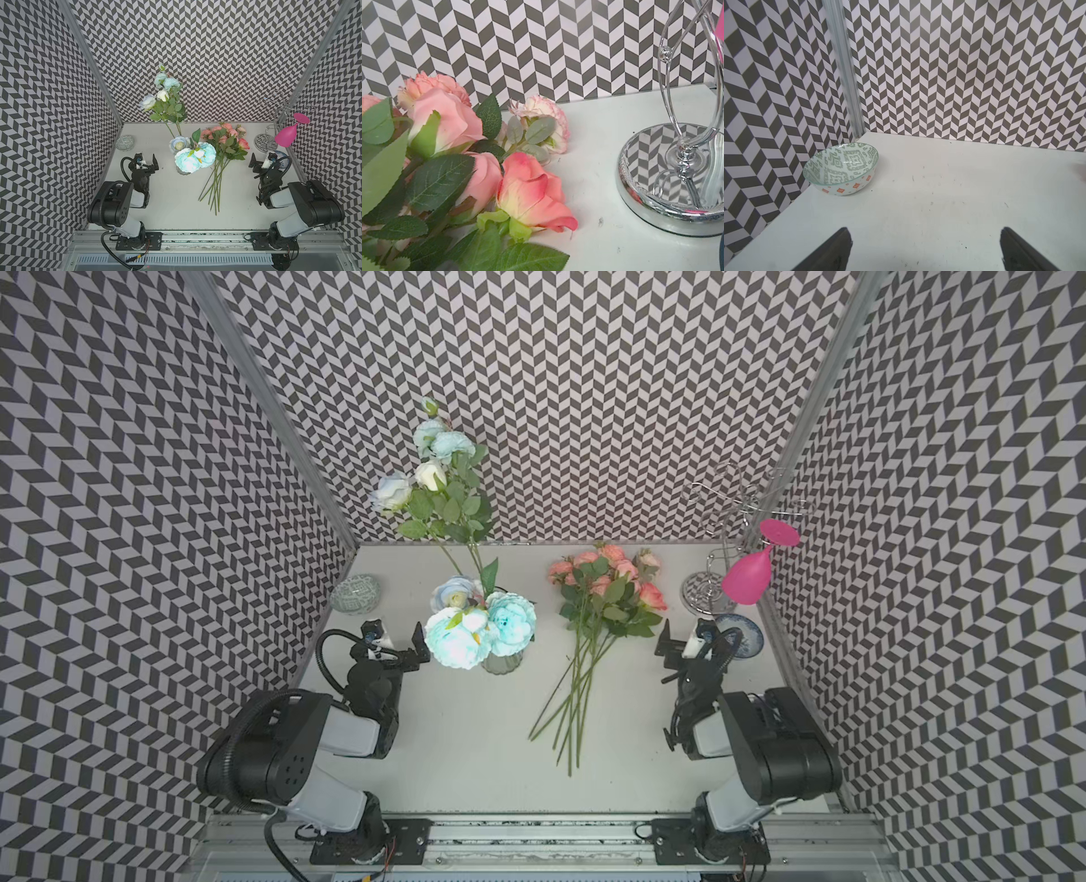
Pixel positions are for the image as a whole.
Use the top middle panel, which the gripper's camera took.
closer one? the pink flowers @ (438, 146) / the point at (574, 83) pink flowers @ (438, 146)
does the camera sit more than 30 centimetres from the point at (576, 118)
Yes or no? yes
